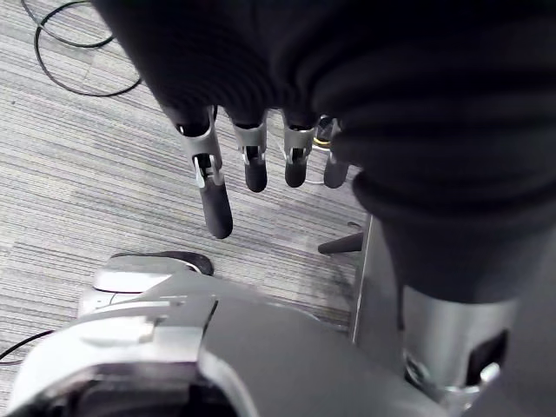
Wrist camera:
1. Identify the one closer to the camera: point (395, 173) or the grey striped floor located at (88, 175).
point (395, 173)
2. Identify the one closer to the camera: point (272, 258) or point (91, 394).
point (91, 394)
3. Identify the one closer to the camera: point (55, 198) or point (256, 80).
point (256, 80)
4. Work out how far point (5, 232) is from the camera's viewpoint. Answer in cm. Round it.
47
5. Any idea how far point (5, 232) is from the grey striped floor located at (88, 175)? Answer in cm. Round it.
17
